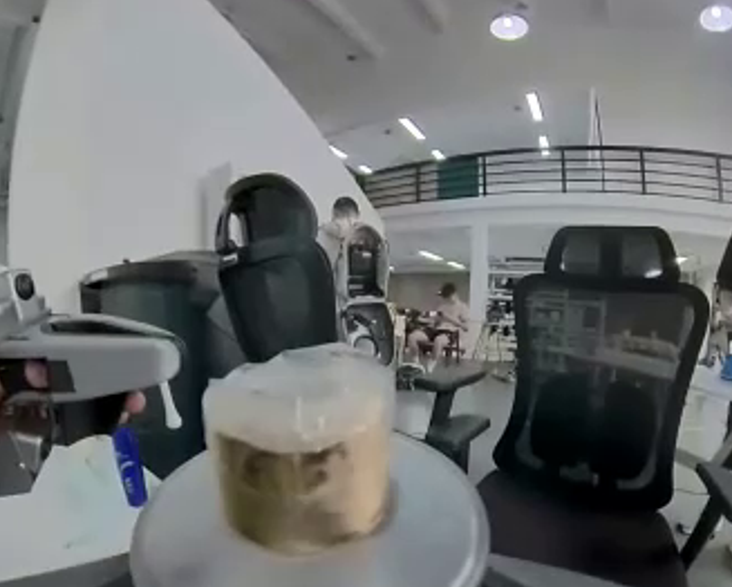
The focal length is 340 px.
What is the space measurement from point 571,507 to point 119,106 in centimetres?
250.9

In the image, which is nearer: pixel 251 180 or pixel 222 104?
pixel 251 180

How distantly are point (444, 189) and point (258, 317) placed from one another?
6.390m

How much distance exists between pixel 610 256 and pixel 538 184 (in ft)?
18.769

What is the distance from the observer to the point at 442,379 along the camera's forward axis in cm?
77.0

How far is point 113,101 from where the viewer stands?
1.422 m

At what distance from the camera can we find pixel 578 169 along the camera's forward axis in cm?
542.5

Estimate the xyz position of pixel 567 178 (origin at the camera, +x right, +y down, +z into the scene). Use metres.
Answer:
(3.421, -2.084, 5.549)

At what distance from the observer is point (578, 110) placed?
5904 millimetres

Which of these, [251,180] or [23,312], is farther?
[251,180]

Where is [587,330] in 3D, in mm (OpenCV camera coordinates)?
(607, 73, 856)

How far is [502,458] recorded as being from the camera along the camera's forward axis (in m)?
0.878

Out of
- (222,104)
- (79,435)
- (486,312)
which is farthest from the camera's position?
(486,312)

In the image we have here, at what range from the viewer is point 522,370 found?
917 mm

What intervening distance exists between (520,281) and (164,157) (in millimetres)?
2317

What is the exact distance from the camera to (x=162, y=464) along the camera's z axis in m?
0.886

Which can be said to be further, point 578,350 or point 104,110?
point 104,110

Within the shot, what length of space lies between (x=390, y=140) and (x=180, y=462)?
7.297m

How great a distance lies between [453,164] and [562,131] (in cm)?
243.4

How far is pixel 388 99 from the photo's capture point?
6.688 m

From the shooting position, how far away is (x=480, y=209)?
6092 mm

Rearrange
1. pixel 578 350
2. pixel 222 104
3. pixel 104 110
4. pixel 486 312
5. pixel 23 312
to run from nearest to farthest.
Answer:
pixel 23 312 → pixel 578 350 → pixel 104 110 → pixel 222 104 → pixel 486 312

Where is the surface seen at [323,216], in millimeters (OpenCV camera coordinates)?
(-430, -814, 3568)
